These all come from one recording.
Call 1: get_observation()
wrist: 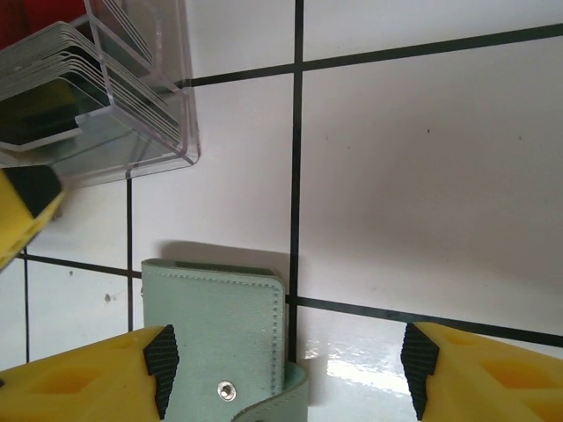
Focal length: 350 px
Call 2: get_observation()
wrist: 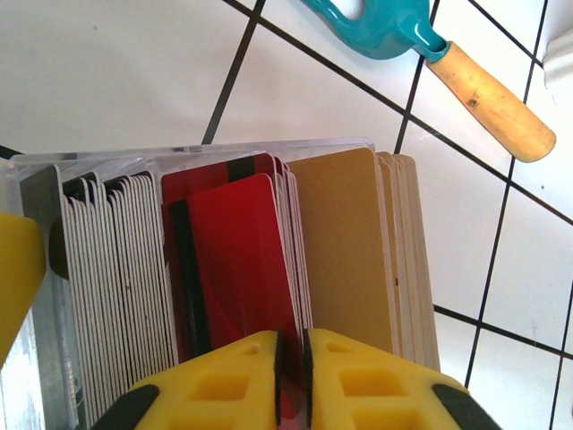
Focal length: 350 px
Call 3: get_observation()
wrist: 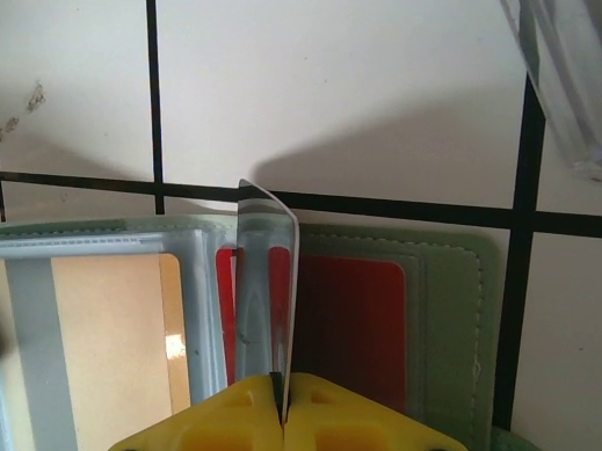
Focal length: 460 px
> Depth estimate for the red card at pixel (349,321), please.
0.109 meters
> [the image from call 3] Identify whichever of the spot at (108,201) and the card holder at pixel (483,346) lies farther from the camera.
the spot at (108,201)
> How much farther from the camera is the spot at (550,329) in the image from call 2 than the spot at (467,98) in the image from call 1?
0.141 meters
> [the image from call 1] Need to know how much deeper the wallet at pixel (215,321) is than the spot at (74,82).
0.024 meters
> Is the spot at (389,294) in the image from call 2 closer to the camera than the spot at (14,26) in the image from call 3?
yes
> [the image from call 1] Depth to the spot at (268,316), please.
0.145 meters
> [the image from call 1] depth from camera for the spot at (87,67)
0.130 meters
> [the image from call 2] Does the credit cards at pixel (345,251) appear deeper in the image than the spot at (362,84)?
no
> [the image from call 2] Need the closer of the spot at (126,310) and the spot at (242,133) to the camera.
the spot at (126,310)
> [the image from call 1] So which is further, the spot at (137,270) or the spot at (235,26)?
the spot at (137,270)
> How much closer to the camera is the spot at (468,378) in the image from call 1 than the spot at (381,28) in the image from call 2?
0.126 meters
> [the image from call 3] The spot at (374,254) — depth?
0.105 meters
